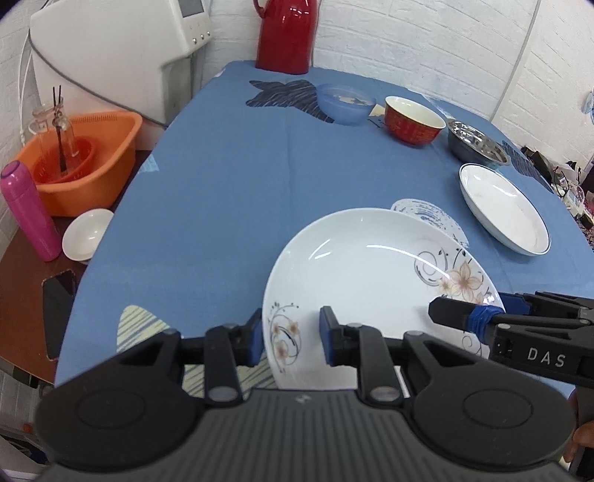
Point [275, 241] appears at a camera distance of 23.8 cm.
The picture puts the small white bowl near [87, 233] at a depth of 37.1 cm.
Comparing the blue-rimmed white plate near [505, 207] with point [362, 345], the nearer to the camera is point [362, 345].
Measured point to point, the blue tablecloth near [241, 178] and the orange basin near [92, 192] are 31.6 cm apart.
The camera is separated from the orange basin near [92, 192] by 37.1 cm.
